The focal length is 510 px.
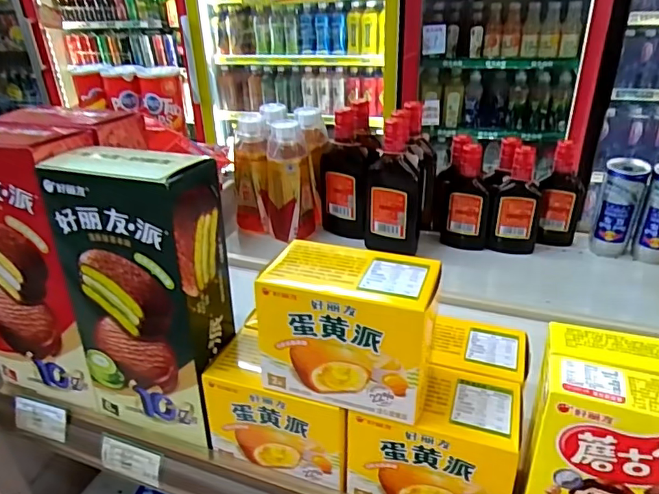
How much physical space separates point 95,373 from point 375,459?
233mm

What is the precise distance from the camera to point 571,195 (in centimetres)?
74.7

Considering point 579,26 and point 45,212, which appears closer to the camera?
point 45,212

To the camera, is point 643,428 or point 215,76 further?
point 215,76

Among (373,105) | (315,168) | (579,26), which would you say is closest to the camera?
(315,168)

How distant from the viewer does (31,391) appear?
45.1 centimetres

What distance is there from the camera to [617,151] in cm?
208.7

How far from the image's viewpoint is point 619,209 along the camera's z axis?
719 millimetres

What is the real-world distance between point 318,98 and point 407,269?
6.552ft

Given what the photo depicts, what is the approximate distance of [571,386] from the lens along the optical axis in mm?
284

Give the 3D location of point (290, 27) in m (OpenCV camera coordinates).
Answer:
(-0.167, -0.927, 2.162)

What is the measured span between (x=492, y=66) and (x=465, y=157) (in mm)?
1569

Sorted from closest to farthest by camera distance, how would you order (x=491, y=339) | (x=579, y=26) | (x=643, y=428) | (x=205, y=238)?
1. (x=643, y=428)
2. (x=205, y=238)
3. (x=491, y=339)
4. (x=579, y=26)

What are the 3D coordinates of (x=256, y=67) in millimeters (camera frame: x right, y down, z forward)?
(-326, -802, 2276)

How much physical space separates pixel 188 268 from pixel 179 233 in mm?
27

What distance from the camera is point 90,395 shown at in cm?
42.4

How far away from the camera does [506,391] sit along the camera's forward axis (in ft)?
1.161

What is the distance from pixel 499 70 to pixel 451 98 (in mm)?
219

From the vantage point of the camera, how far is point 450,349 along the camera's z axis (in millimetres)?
392

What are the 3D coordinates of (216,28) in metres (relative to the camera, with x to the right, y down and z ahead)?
(-0.507, -0.978, 2.273)

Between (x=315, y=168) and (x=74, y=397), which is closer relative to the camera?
(x=74, y=397)

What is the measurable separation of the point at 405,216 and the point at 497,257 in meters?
0.175

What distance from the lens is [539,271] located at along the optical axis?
0.791 meters
